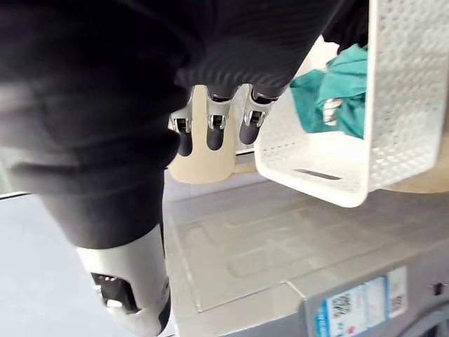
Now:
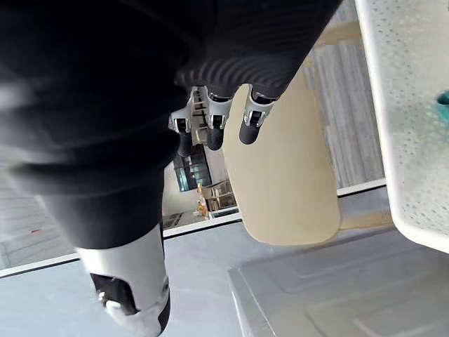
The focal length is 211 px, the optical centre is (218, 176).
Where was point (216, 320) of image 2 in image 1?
hidden
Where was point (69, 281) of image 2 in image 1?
[20, 218]
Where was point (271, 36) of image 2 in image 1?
on the gripper
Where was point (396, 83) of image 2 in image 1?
hidden
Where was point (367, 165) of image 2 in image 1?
hidden
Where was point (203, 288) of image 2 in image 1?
hidden
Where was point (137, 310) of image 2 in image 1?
on the gripper
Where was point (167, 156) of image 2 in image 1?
on the gripper
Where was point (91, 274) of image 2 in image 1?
on the gripper
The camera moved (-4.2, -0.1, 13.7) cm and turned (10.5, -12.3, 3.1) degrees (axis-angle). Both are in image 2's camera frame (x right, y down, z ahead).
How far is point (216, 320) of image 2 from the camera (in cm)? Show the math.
Match in image 1: hidden, so can't triangulate
Estimated depth: about 57.3 cm
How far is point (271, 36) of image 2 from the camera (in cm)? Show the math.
Match in image 1: it moves with the camera, so can't triangulate
Estimated depth: about 6.2 cm
